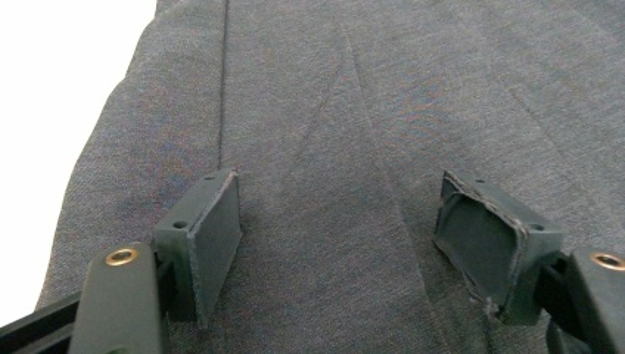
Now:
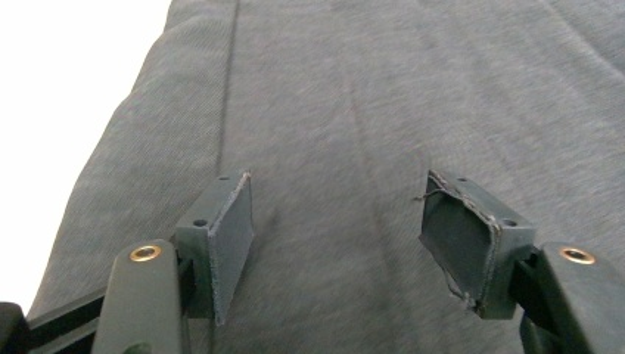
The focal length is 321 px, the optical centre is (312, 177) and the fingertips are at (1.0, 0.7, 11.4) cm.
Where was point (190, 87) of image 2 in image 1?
[186, 66]
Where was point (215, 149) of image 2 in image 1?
[216, 128]
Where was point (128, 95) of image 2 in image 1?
[126, 76]
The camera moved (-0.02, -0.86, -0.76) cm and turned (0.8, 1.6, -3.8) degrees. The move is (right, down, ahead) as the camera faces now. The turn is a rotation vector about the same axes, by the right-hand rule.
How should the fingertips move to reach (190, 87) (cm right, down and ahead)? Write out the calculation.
Same point in image 1: (186, 66)
Lens distortion: small
With the camera's turn undone = (186, 66) rotated by (-0.8, -1.6, 3.8) degrees = (184, 61)
Parallax in y = 61 - 87 = -26 px
Pixels from centre = 61 - 177 = -116 px
Depth = (focal length * move down - pixels from centre * move ahead) / parallax = (321 * (-0.86) - (-116) * (-0.76)) / (-26) = (-276.06 - 88.16) / (-26) = -364.22 / (-26) = 14.0 cm
Right of the camera = (x - centre x) * depth / focal length = (190 - 312) * 14.0 / 321 = -5.3 cm
Down from the camera = (y - centre y) * depth / focal length = (87 - 177) * 14.0 / 321 = -3.9 cm
From the fingertips = (right, down, depth) - fingertips = (-5.3, -3.9, 14.0) - (1.0, 0.7, 11.4) = (-6.3, -4.6, 2.6) cm
Would the fingertips close on that exact spot? no
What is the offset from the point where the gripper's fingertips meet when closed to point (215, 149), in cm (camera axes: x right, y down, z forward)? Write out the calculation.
Same point in image 1: (216, 128)
Lens distortion: small
With the camera's turn undone = (216, 128) rotated by (-0.8, -1.6, 3.8) degrees = (210, 126)
Parallax in y = 126 - 149 = -23 px
Pixels from centre = 126 - 177 = -51 px
Depth = (focal length * move down - pixels from centre * move ahead) / parallax = (321 * (-0.86) - (-51) * (-0.76)) / (-23) = (-276.06 - 38.76) / (-23) = -314.82 / (-23) = 13.7 cm
Right of the camera = (x - centre x) * depth / focal length = (215 - 312) * 13.7 / 321 = -4.1 cm
Down from the camera = (y - centre y) * depth / focal length = (149 - 177) * 13.7 / 321 = -1.2 cm
From the fingertips = (right, down, depth) - fingertips = (-4.1, -1.2, 13.7) - (1.0, 0.7, 11.4) = (-5.1, -1.9, 2.3) cm
Would the fingertips close on that exact spot? no
